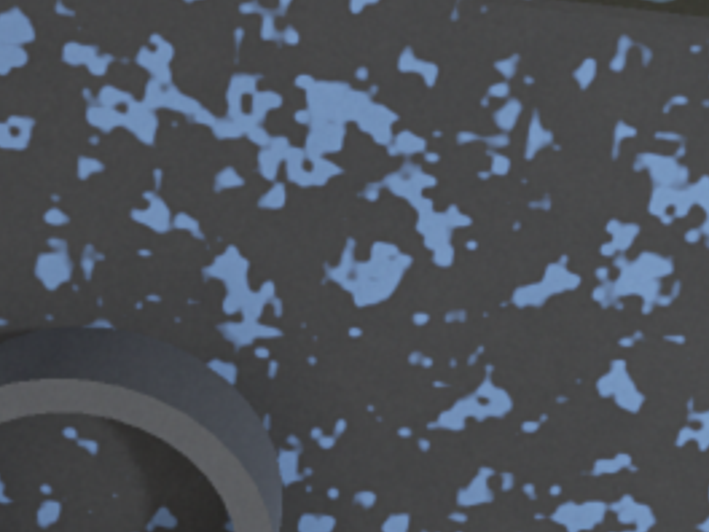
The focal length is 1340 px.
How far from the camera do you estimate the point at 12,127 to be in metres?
0.30

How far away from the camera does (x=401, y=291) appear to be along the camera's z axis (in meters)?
0.32

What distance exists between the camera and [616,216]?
307mm

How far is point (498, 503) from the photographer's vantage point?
1.129 feet
